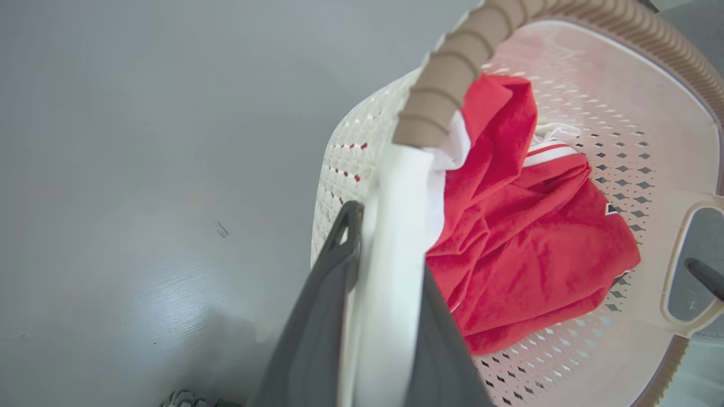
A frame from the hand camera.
Say the depth of the spot at pixel <172, 279>.
1) 18 centimeters
2) 38 centimeters
Answer:
1
Say the depth of the spot at pixel <121, 91>.
1) 16 centimeters
2) 11 centimeters
Answer:
1
Say the depth of the spot at pixel <91, 199>.
1) 28 centimeters
2) 16 centimeters
Answer:
2
